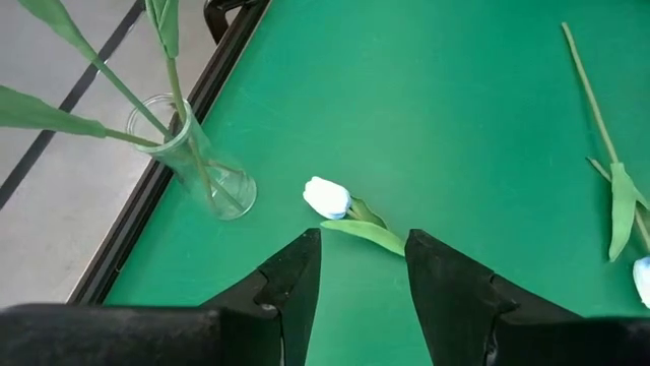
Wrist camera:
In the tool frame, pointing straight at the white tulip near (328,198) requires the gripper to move down.
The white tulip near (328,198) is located 216 millimetres from the end effector's fingertips.
